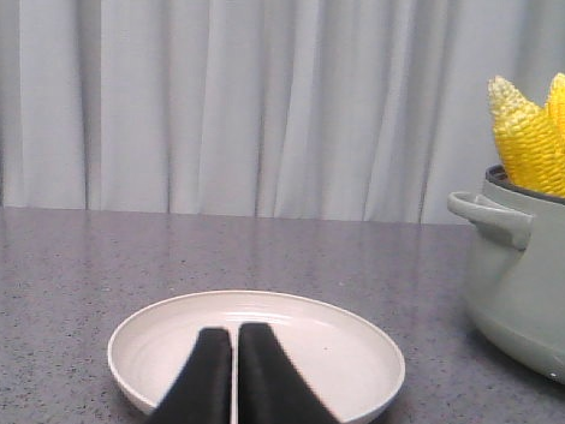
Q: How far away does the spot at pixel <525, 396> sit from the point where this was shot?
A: around 42.0 centimeters
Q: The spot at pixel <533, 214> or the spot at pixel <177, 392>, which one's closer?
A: the spot at pixel <177, 392>
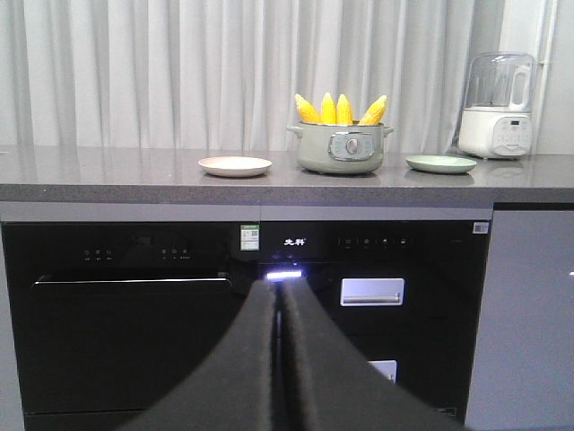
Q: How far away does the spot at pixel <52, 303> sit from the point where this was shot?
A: around 104.3 centimeters
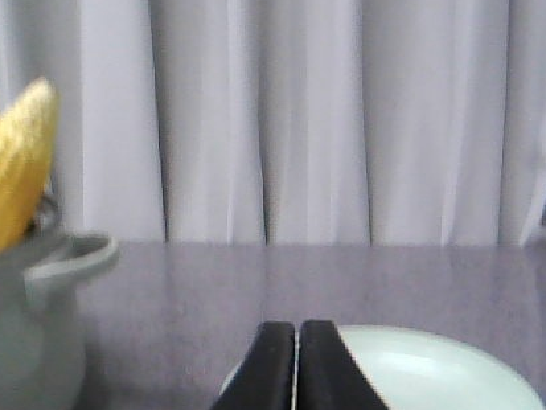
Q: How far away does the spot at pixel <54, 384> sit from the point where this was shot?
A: around 37.7 centimeters
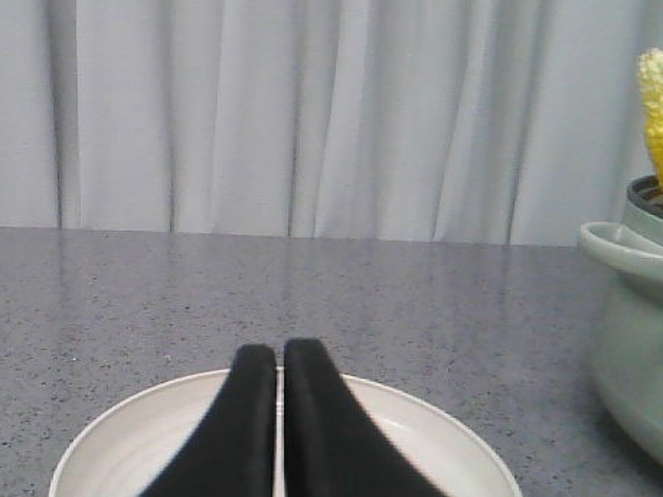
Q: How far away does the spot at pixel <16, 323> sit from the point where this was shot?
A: around 51.0 centimeters
